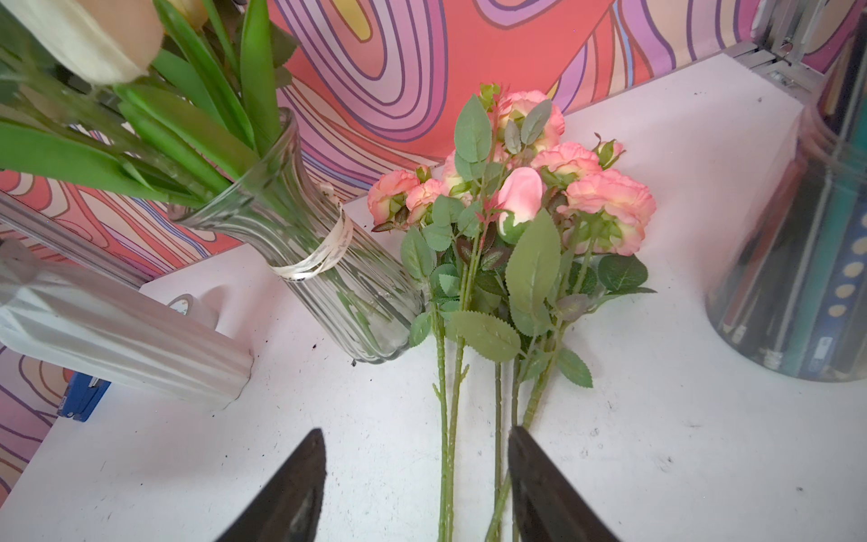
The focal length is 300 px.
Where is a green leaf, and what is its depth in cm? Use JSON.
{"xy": [474, 123], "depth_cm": 27.6}
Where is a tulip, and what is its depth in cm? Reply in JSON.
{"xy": [100, 36], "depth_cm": 10.7}
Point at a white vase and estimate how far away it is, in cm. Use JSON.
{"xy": [76, 320], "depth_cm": 26.1}
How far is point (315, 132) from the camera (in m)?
0.49
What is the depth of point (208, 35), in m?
0.17
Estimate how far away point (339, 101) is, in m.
0.45
